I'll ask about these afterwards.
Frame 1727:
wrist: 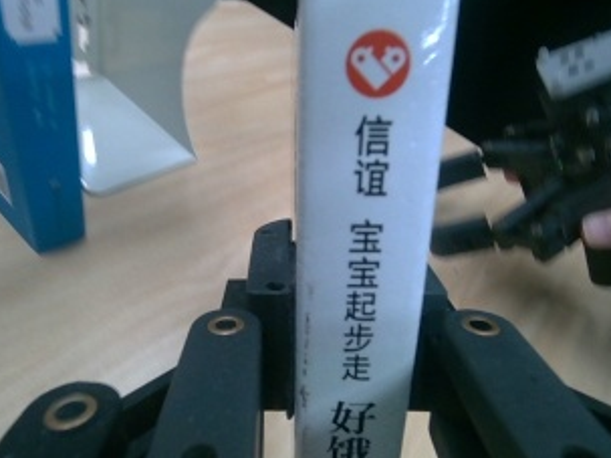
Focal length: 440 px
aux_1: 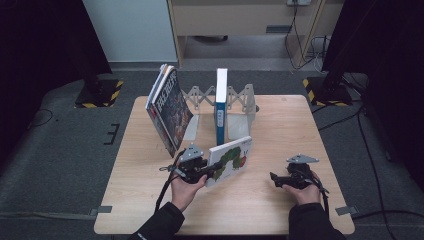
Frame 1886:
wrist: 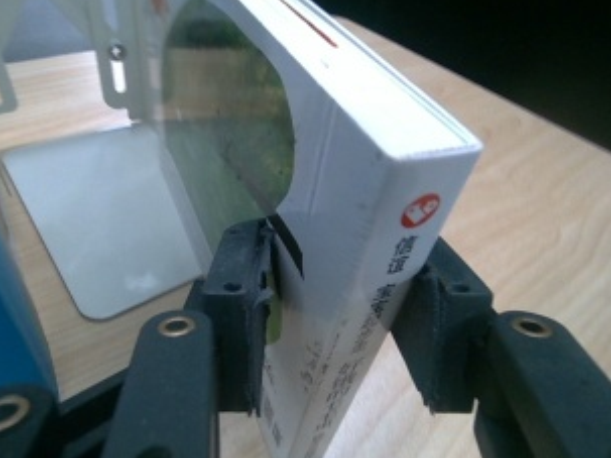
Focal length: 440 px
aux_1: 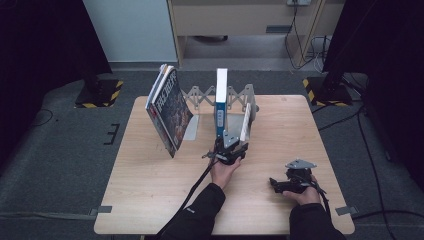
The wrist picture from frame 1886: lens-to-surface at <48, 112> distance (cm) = 27
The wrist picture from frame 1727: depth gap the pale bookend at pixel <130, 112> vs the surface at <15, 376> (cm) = 15
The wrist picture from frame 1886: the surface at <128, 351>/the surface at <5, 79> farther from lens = surface at <5, 79>
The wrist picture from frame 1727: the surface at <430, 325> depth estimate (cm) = 8
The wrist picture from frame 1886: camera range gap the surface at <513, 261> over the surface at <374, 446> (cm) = 8
